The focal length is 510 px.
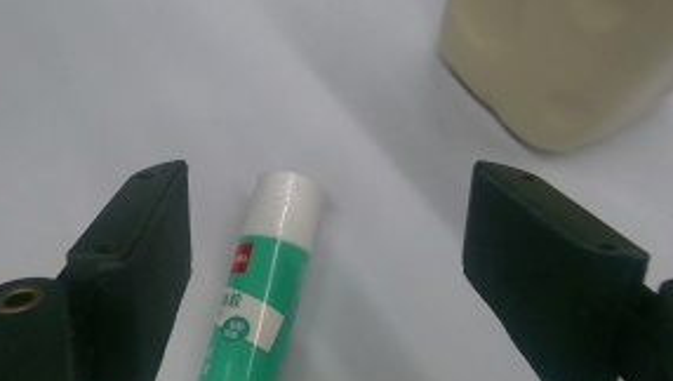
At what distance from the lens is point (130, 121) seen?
21.8 cm

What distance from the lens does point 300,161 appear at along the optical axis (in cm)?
21.3

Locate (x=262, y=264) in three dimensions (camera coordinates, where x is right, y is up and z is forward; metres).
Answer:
(-0.025, -0.024, 0.168)

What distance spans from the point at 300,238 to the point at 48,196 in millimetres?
110

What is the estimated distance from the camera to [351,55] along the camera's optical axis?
0.240 meters

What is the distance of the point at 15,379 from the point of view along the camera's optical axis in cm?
4.6

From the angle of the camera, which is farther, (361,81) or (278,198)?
(361,81)

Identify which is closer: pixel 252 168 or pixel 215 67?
pixel 252 168

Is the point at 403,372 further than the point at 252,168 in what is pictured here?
No

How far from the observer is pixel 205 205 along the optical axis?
20.2 cm

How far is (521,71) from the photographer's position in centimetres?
19.3

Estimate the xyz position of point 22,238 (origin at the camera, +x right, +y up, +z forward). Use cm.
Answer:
(-12.5, -2.0, 19.0)

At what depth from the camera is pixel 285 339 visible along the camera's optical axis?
16.7cm

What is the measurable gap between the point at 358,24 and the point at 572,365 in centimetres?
20.2

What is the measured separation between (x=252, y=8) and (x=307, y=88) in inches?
2.29

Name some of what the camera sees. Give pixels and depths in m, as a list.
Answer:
- cream square cup (584, 12): 0.157 m

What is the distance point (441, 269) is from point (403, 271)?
1.4cm

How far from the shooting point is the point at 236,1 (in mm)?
254
